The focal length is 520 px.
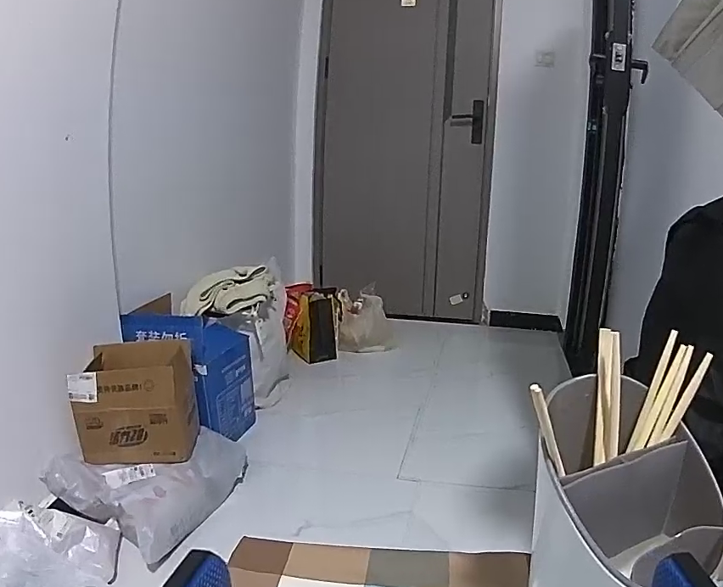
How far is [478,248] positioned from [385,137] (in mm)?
700

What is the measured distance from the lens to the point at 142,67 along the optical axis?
1.266m

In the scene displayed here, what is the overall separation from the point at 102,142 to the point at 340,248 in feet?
5.212

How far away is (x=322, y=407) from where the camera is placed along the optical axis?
159.0cm

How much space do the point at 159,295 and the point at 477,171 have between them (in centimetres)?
154.8

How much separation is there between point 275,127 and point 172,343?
4.504ft

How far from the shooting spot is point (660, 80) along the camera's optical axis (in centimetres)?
98.5

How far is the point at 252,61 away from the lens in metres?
1.925

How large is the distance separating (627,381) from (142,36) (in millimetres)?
1459

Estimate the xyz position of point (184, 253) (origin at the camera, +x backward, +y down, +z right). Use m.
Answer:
(-1.597, -0.147, -0.559)

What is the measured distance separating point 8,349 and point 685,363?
1.098 m

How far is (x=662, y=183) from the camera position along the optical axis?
0.977 meters

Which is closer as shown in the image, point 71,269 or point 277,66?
point 71,269

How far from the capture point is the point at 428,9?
7.394ft

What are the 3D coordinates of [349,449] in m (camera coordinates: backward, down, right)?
(-1.339, 0.408, -0.037)

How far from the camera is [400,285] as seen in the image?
260.8cm

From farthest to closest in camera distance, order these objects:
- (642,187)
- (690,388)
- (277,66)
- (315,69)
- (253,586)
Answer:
(315,69) → (277,66) → (642,187) → (253,586) → (690,388)

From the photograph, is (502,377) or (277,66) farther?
(277,66)

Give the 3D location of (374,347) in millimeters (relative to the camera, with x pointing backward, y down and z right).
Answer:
(-2124, 219, 54)

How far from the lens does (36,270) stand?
37.97 inches

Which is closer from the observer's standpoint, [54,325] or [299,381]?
[54,325]

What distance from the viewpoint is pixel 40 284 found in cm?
97.8

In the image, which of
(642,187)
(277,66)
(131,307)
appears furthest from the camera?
(277,66)
